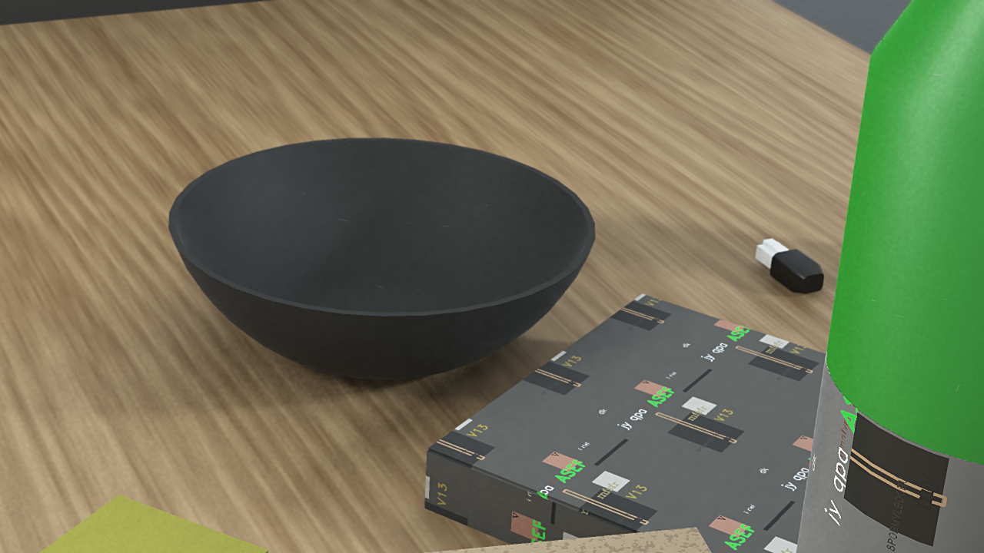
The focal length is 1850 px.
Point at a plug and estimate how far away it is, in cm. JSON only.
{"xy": [791, 267], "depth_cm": 83.9}
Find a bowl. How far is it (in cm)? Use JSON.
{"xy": [381, 251], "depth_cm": 83.3}
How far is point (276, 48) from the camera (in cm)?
110.5
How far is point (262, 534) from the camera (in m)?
0.650
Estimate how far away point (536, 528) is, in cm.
64.3
